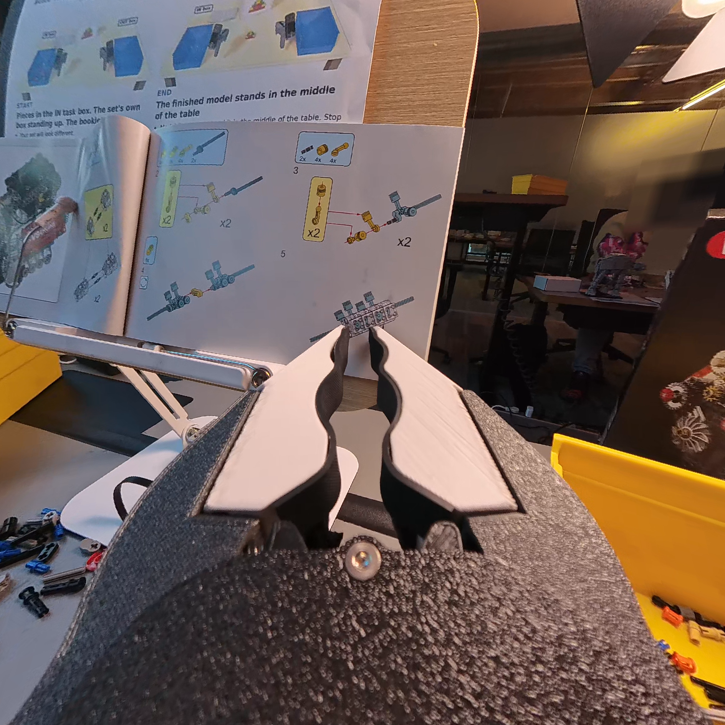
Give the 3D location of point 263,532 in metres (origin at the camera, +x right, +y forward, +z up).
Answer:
(-0.020, 0.062, -0.034)

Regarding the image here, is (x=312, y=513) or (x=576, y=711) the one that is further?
(x=312, y=513)

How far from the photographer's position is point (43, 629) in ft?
0.62

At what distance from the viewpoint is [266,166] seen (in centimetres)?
16.6

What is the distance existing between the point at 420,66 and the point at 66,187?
239 millimetres

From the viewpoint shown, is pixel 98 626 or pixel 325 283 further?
pixel 325 283

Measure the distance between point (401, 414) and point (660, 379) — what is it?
29.4cm

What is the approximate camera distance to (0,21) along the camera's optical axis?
3.60 metres

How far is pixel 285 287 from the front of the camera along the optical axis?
0.537 feet

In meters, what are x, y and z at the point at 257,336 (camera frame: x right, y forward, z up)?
(-0.057, 0.167, 0.014)

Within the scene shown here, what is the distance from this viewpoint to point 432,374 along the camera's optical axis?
0.10 metres

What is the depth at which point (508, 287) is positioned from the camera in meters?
1.64

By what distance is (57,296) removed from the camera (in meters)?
0.21

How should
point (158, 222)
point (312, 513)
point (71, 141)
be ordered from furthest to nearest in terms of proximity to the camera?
point (71, 141) → point (158, 222) → point (312, 513)

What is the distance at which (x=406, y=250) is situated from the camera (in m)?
0.15

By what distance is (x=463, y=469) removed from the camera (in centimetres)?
7.2

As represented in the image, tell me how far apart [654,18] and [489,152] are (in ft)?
11.40

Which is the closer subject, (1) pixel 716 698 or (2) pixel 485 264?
(1) pixel 716 698

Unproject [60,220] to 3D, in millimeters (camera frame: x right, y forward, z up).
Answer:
(-207, 213, 98)

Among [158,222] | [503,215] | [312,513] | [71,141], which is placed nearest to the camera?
[312,513]

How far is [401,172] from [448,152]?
0.02 meters

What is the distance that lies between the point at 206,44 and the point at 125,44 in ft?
0.21

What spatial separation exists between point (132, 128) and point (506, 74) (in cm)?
403.5
